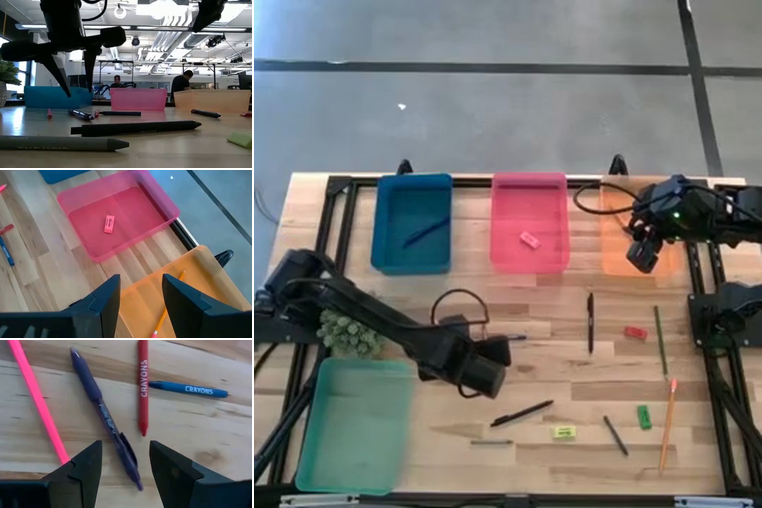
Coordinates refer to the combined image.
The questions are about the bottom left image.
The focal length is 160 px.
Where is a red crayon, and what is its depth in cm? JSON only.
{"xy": [143, 385], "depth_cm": 14.6}
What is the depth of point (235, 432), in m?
0.182
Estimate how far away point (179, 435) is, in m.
0.166
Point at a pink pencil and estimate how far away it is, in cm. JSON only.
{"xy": [34, 395], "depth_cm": 12.7}
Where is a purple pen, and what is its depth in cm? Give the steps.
Pixel: (102, 415)
Endpoints: (71, 347), (143, 487)
Size in the image = sqrt((143 - 71)^2 + (487 - 347)^2) = 157 px
True size ≈ 14.8 cm
Distance = focal length * true size / size in the image = 160 * 14.8 / 157 = 15.1 cm
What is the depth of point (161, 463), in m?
0.086
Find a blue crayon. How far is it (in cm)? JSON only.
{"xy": [189, 389], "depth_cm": 15.4}
